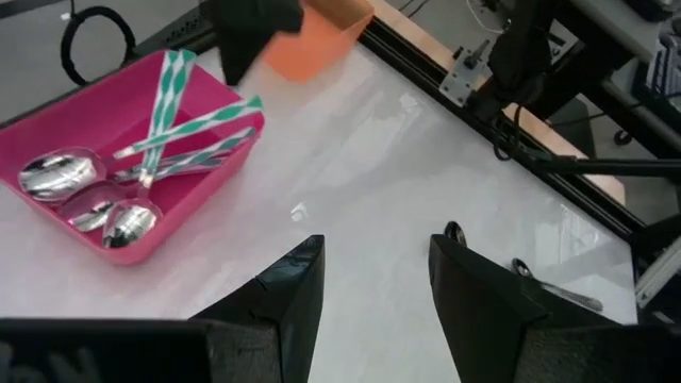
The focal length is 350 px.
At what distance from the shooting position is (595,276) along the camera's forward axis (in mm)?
522

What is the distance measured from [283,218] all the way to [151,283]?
0.137m

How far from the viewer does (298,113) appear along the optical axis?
0.455m

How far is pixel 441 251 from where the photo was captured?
0.095m

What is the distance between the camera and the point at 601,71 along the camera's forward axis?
2.580ft

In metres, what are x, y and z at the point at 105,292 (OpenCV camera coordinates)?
(-0.194, 0.079, 0.278)

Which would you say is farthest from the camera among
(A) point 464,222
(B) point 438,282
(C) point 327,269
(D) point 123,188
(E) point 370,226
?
(A) point 464,222

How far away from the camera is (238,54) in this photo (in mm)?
272

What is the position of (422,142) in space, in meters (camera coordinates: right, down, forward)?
(0.121, -0.080, 0.524)

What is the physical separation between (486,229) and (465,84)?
273 millimetres

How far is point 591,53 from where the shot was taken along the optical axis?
779 millimetres

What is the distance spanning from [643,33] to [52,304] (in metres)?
1.134

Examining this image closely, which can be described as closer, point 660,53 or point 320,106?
point 320,106

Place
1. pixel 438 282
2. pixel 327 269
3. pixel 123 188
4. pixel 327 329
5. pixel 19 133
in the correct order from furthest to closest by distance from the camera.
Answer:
pixel 327 269
pixel 327 329
pixel 123 188
pixel 19 133
pixel 438 282

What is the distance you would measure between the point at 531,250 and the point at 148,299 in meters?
0.484

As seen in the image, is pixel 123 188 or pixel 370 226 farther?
pixel 370 226

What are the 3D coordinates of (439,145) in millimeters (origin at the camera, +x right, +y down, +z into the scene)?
(151, -77, 537)

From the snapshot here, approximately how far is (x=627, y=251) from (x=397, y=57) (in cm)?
51.7

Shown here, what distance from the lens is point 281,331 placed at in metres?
0.061

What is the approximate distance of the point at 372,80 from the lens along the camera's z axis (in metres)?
0.553

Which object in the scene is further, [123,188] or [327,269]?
[327,269]

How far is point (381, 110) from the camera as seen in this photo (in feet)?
1.719

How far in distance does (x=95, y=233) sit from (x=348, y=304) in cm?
23.6
